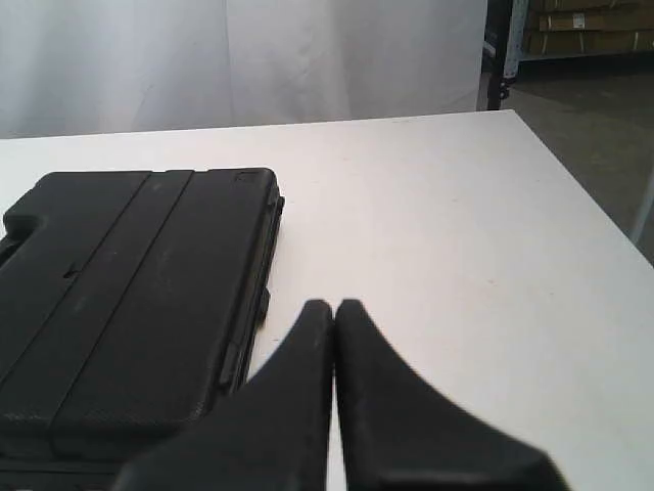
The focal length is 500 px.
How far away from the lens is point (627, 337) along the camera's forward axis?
346mm

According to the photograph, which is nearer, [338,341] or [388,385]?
[388,385]

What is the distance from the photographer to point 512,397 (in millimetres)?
312

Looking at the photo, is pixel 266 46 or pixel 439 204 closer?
pixel 439 204

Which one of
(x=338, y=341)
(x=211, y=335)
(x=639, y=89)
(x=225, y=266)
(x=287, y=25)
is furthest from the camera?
(x=639, y=89)

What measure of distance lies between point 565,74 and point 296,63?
2.542 meters

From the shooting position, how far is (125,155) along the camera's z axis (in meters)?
0.623

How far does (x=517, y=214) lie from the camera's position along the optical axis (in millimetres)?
474

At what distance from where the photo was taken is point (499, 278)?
1.318 ft

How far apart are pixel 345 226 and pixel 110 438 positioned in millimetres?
281

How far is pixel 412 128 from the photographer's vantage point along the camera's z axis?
2.124 feet

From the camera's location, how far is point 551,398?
310 mm

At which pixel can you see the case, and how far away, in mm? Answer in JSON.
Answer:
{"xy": [124, 298], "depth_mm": 313}

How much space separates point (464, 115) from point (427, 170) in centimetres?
16.3

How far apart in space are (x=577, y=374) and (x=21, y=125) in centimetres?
88.5

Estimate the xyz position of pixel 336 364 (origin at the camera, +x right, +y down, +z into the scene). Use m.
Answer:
(0.002, 0.028, 0.101)

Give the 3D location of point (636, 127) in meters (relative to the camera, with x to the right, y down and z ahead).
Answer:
(1.357, -0.425, 2.224)

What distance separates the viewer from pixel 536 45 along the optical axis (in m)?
2.698
